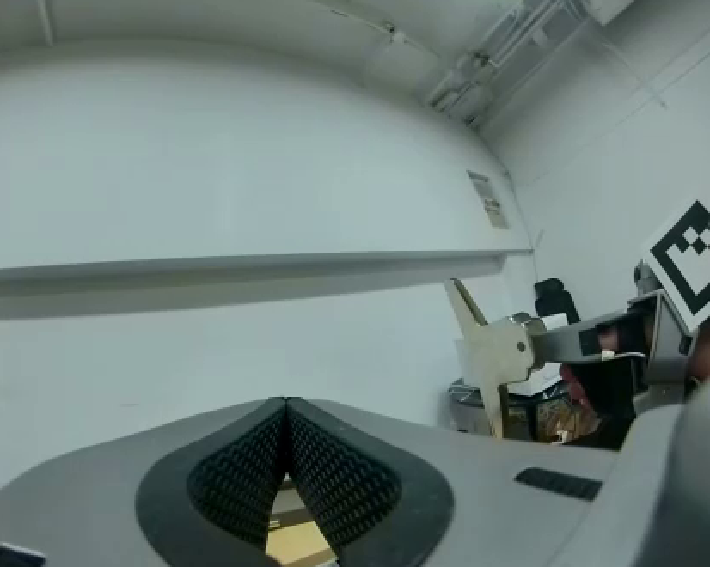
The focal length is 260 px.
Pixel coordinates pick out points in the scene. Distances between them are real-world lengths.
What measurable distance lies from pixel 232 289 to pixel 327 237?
475mm

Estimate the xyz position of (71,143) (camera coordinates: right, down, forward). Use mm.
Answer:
(-1159, -606, 584)

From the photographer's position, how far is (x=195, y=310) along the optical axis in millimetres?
890

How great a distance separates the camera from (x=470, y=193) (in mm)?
2083

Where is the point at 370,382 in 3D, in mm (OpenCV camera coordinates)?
(86, 476, 1246)

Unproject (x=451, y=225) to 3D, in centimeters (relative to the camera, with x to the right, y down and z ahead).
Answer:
(65.1, -37.4, 173.8)

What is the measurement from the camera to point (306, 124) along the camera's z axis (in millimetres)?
1330

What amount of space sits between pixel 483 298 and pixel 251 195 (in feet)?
5.92

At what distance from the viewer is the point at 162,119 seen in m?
0.85

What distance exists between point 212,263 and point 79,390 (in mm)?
715

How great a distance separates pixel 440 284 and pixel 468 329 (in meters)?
1.55

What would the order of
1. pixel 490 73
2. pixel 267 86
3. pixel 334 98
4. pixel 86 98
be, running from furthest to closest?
pixel 490 73 → pixel 334 98 → pixel 267 86 → pixel 86 98

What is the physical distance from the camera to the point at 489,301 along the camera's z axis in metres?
2.03

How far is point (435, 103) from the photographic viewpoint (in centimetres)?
237.9

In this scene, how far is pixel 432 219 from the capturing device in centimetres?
163.8

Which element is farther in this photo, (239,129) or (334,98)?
(334,98)

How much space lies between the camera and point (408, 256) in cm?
153.0

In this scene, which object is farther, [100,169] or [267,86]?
[267,86]

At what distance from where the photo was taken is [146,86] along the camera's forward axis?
2.773ft

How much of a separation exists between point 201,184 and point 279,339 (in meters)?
0.74

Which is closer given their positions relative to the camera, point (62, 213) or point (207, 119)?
point (62, 213)

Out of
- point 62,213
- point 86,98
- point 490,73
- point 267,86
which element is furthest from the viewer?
point 490,73

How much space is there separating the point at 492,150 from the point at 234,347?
3.30 meters
